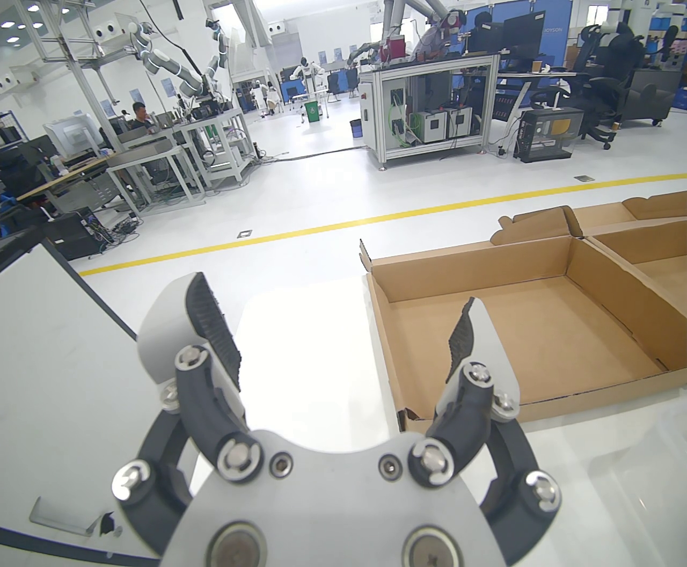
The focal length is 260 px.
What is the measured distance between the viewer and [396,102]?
100.73 inches

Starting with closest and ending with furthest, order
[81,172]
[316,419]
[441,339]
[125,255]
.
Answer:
[316,419] < [441,339] < [125,255] < [81,172]

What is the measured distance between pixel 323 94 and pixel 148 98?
410.9cm

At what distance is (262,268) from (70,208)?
102.69 inches

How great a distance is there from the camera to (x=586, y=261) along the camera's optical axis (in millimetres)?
349

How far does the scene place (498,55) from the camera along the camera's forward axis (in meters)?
2.241

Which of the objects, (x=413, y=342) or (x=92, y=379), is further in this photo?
(x=92, y=379)

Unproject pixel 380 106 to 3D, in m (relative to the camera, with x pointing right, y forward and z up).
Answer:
(0.477, 2.540, 1.815)

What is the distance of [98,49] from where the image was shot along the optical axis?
2.897 metres

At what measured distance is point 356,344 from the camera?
37.4 cm

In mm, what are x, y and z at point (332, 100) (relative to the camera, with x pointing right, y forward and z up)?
(-34, 6914, 5105)

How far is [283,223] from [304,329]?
204.3 centimetres

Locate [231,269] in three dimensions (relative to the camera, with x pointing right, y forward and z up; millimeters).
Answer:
(-762, 1898, 124)

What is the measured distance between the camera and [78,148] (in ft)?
9.148

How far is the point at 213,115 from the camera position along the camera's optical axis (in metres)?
3.154

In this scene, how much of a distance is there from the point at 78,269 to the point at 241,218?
1662 millimetres

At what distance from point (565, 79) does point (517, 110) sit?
2.216 feet

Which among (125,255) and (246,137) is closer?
(125,255)

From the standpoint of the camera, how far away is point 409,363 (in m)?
0.326

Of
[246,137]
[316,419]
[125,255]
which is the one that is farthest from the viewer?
[246,137]

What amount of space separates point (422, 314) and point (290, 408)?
8.98 inches

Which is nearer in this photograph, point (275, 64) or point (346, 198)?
point (346, 198)

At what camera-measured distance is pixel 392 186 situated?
2496mm
